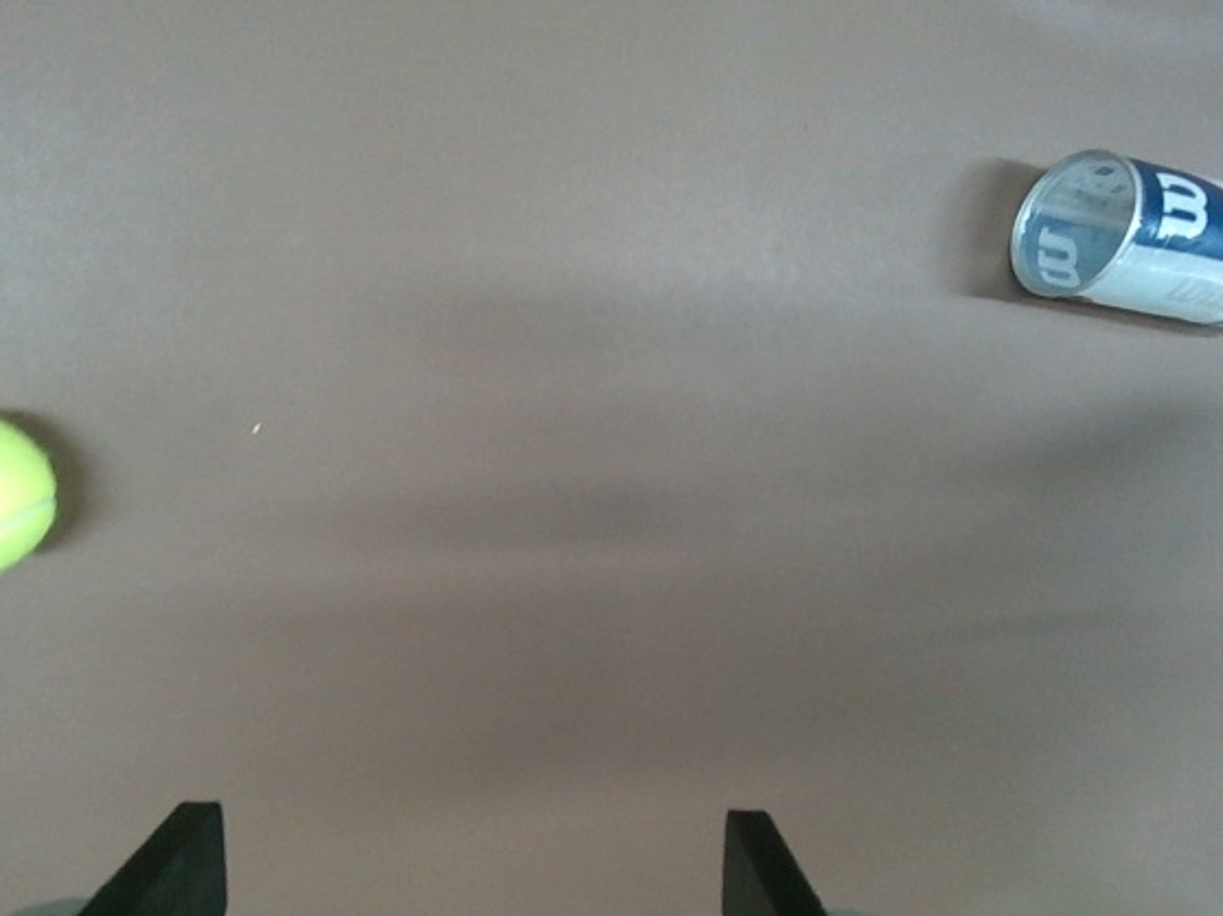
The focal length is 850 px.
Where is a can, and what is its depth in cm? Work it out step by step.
Pixel: (1114, 231)
Opposite edges: (1112, 305), (1137, 161)
Span in the image = √((1137 − 1112)² + (305 − 161)²) = 146 px
Physical span ≈ 7.7 cm
Distance from the camera = focal length × physical span / span in the image = 850 × 7.7 / 146 = 44.8 cm
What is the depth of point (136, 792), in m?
0.446
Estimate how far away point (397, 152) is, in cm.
39.5
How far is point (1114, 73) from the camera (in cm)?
48.2
